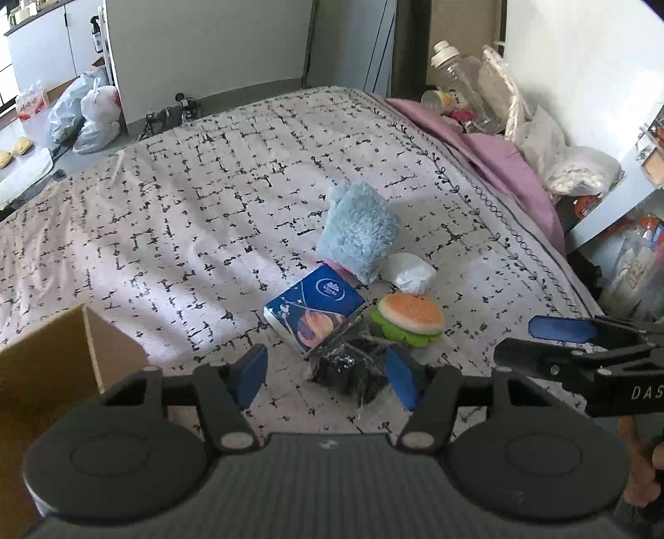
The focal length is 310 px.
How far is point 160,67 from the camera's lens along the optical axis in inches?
36.83

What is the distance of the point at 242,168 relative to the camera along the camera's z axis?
36.9cm

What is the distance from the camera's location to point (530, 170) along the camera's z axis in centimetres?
44.0

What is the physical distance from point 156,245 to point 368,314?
23.2cm

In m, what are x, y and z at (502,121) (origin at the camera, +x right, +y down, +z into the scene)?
(0.385, -0.346, 0.539)

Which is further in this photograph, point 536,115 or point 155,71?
point 155,71

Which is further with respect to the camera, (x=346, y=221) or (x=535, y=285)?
(x=535, y=285)

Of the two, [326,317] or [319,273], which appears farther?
[319,273]

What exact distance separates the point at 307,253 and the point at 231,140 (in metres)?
0.211

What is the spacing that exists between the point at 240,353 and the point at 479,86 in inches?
28.30

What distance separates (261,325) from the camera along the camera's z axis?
0.259 m

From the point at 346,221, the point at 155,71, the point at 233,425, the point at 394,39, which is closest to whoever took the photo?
the point at 233,425

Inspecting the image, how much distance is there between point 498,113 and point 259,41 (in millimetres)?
1155

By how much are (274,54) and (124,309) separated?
1474 millimetres

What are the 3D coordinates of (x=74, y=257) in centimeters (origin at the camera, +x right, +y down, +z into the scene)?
(-29.3, -2.4, 26.9)

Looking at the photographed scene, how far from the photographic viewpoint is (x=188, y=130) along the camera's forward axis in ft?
1.271

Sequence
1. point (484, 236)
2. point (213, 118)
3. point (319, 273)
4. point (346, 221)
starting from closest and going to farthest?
point (346, 221), point (319, 273), point (484, 236), point (213, 118)

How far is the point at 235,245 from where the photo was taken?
0.303 metres

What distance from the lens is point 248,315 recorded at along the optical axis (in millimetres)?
263

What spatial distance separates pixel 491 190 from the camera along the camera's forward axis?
39.8 centimetres

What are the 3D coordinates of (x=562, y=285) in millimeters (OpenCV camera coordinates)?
(304, 10, 317)

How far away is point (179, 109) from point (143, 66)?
275 mm

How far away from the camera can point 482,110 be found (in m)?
0.549
